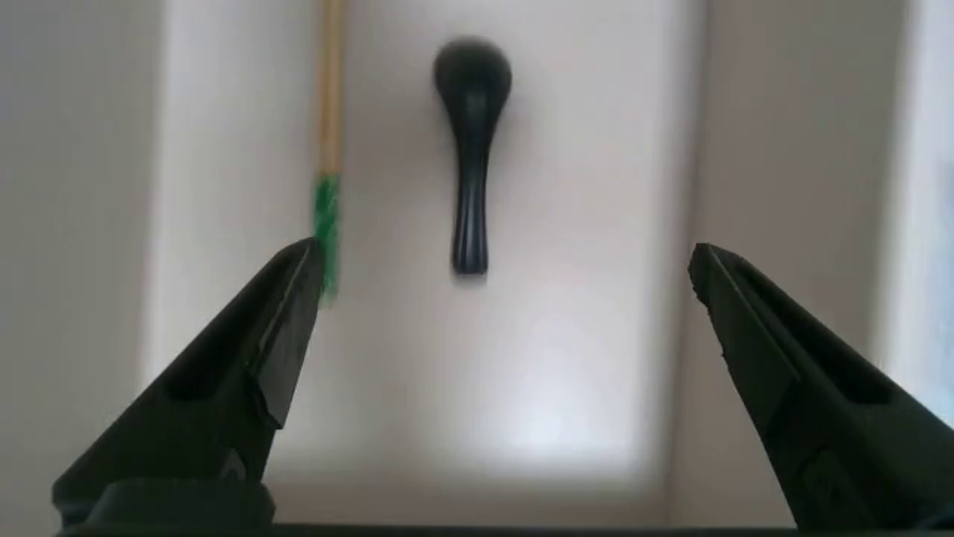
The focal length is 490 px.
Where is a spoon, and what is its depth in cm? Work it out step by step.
Location: (471, 149)
Endpoints: (473, 39), (473, 275)
Apparent span = 275 - 39 = 236 px
Physical span: about 14.2 cm
Distance = focal length * physical span / apparent span = 490 * 14.2 / 236 = 29.5 cm
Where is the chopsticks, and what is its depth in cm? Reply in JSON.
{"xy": [328, 134], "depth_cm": 29.3}
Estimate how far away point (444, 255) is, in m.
0.319
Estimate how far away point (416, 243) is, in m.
0.316
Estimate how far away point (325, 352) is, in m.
0.316
